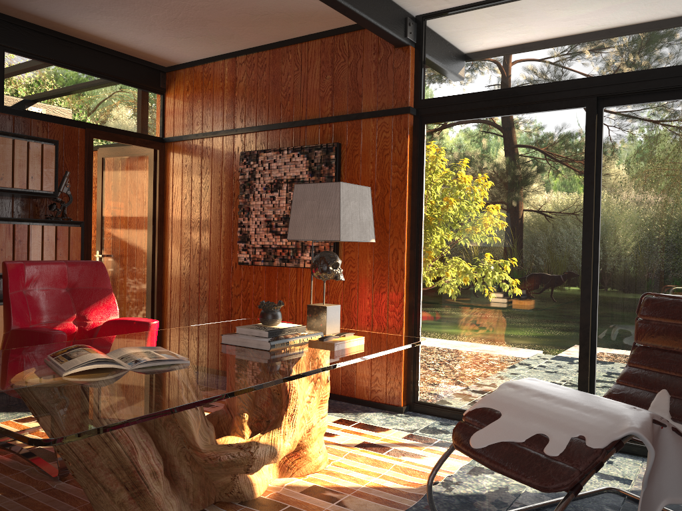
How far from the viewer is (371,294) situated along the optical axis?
12.9 feet

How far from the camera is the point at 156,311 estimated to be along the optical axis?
5.08 m

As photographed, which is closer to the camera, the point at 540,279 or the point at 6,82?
the point at 540,279

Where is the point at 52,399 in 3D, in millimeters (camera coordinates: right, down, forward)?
(-778, 389, 1595)

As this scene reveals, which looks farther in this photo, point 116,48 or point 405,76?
point 116,48

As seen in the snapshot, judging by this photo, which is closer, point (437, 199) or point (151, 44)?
point (437, 199)

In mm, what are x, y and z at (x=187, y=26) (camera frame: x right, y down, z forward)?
(-1072, -1598, 4124)

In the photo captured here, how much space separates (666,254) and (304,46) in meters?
2.74

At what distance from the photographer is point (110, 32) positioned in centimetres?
428

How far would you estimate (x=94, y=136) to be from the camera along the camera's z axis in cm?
456

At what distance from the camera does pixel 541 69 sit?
3.40 meters

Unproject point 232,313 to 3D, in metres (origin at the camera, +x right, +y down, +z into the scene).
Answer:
(-0.86, 0.46, 4.67)

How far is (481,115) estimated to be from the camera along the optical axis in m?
3.60

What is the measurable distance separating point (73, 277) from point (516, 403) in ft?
8.01

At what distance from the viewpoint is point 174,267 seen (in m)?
5.05

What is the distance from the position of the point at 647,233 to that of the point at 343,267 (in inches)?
73.6

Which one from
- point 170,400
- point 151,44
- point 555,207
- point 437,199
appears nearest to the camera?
point 170,400

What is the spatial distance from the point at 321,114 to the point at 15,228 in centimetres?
215

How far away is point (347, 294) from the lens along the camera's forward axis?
405 cm

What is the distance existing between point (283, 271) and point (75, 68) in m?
2.18

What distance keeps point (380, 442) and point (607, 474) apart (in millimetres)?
1129

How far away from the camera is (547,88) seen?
3.36m

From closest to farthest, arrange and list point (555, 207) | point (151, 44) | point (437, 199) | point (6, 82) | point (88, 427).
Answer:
point (88, 427) < point (555, 207) < point (437, 199) < point (6, 82) < point (151, 44)
